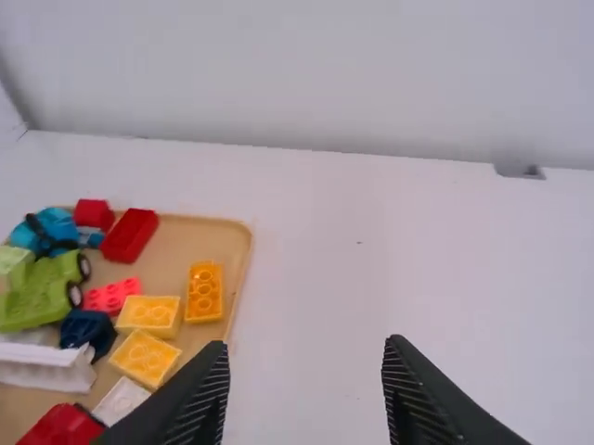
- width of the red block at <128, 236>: 3.7 centimeters
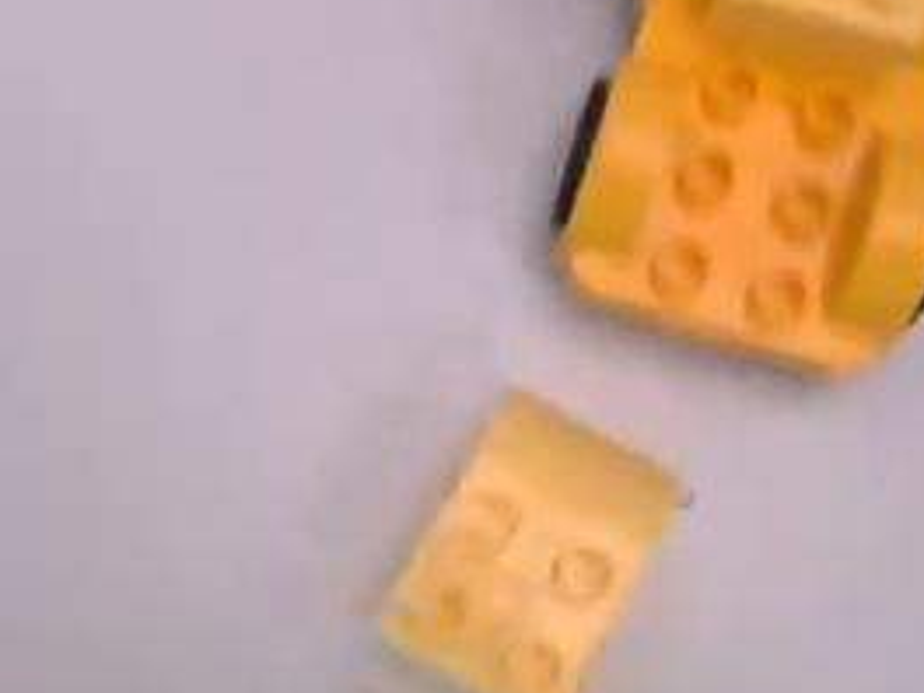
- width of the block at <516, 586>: 3.1 centimeters
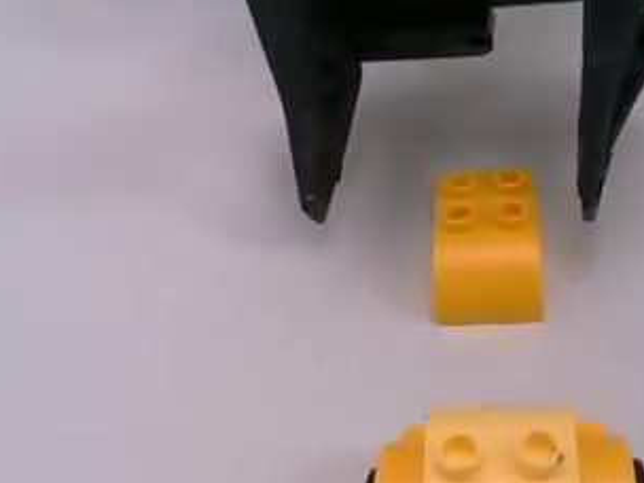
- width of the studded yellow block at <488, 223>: 3.1 centimeters
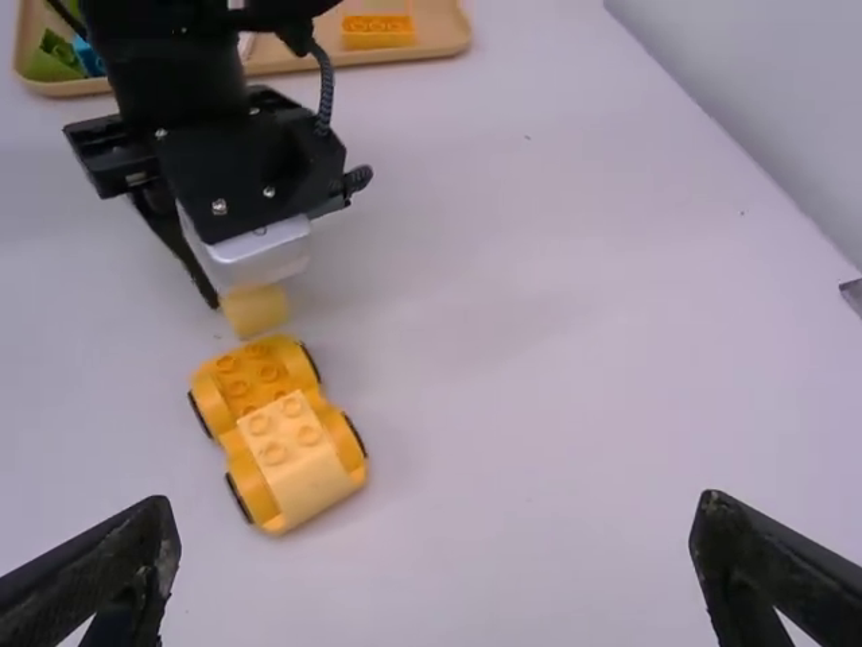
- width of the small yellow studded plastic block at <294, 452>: 5.6 centimeters
